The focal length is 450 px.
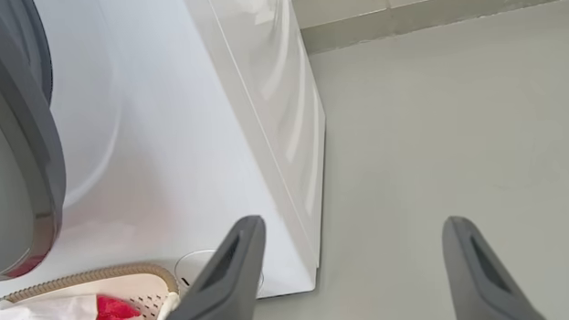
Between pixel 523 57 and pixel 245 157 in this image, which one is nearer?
pixel 245 157

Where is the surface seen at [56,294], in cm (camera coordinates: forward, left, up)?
(59.3, 28.9, -17.2)

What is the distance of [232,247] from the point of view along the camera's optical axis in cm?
9.8

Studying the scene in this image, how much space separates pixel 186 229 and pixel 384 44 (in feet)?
2.845

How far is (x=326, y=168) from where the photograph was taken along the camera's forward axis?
842mm

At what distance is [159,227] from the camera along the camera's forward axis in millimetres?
540

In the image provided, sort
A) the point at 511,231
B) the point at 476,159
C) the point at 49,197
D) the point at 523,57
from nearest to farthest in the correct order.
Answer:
the point at 49,197 < the point at 511,231 < the point at 476,159 < the point at 523,57

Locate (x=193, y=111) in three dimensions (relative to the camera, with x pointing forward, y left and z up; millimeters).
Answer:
(437, 84, 45)

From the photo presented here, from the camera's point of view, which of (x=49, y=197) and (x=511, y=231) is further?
(x=511, y=231)

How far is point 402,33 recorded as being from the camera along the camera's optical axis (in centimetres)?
121.5

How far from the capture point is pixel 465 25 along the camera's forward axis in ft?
3.790

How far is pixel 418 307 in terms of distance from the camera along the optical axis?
0.557m

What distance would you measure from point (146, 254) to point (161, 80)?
0.251m

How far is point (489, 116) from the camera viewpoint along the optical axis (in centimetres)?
82.4

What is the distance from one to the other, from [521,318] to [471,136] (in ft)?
2.575

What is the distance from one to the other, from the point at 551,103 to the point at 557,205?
0.903 feet

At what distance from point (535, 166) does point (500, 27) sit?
1.805ft

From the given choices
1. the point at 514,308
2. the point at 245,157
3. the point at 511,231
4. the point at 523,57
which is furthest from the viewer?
the point at 523,57

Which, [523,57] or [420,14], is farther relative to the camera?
[420,14]

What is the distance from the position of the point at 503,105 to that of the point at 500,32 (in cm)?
32.5

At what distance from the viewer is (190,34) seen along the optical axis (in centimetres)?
39.2

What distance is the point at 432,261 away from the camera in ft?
1.989

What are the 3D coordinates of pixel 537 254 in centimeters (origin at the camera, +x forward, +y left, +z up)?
(55.8, -33.8, -12.6)
